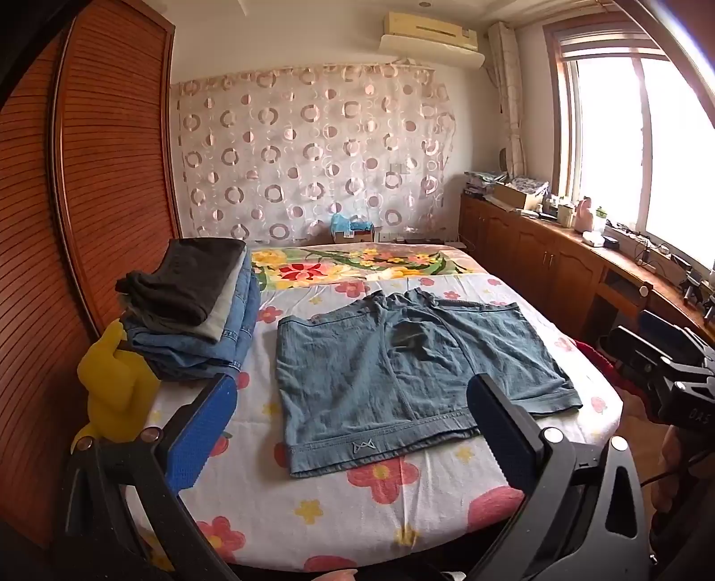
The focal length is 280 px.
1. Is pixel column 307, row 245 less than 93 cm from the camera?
no
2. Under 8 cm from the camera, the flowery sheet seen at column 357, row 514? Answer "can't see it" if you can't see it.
no
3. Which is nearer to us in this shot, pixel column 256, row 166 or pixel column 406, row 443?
pixel column 406, row 443
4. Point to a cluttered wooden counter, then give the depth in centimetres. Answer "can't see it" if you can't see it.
column 558, row 232, 121 cm
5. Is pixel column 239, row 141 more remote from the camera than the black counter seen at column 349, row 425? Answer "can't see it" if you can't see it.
can't see it
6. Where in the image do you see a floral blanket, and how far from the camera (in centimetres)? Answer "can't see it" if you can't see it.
column 357, row 261, 139 cm
